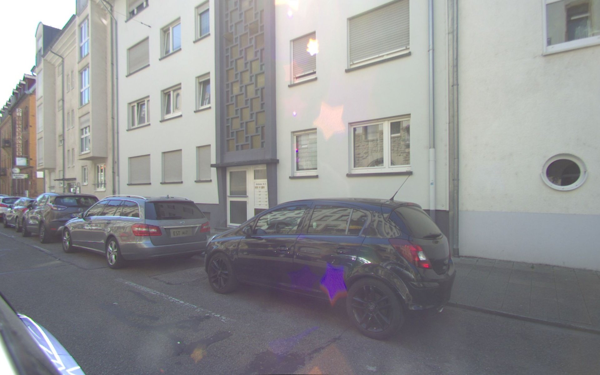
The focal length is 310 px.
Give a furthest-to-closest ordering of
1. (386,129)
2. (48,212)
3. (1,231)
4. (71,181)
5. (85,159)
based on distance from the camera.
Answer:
1. (71,181)
2. (85,159)
3. (1,231)
4. (48,212)
5. (386,129)

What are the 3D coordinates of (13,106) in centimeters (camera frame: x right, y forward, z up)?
(-3681, 4072, 1018)

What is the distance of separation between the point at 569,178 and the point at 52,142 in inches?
1272

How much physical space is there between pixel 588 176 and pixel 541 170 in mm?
686

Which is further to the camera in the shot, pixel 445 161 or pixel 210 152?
pixel 210 152

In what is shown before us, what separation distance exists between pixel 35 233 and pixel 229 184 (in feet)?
21.0

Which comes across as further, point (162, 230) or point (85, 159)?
point (85, 159)

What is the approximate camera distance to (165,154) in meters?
14.3

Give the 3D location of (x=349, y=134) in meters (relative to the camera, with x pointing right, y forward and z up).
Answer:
(1.46, 8.46, 1.36)

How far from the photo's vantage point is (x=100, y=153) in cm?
1785

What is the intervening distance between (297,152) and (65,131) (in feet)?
75.4

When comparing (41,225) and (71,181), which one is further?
(71,181)

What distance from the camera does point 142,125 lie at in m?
18.1

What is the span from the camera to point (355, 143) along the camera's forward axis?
859cm

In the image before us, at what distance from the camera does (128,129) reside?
16.5 meters

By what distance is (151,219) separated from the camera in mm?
5941

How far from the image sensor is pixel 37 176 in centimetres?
3333

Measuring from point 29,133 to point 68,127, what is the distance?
14707mm

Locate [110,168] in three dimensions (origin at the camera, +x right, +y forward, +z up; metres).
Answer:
(-10.66, 17.94, 1.00)

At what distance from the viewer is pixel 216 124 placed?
37.8ft

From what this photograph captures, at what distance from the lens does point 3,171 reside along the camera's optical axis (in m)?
44.1

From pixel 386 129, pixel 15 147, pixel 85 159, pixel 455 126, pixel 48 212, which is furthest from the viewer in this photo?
pixel 15 147

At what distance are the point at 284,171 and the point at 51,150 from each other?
2538cm
